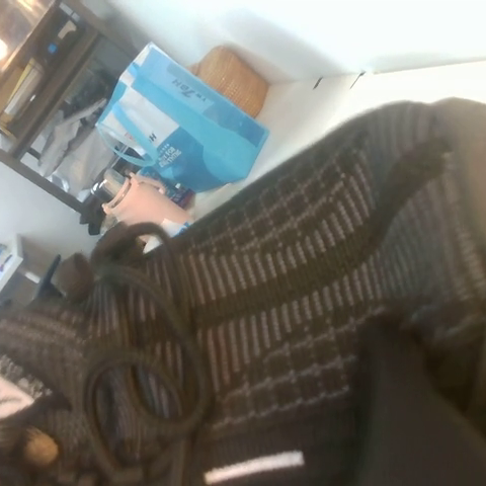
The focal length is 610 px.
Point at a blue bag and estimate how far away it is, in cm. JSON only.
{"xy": [188, 132], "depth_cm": 108.5}
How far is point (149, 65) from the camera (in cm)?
104.8
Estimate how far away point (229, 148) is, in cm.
113.3
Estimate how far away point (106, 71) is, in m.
1.62
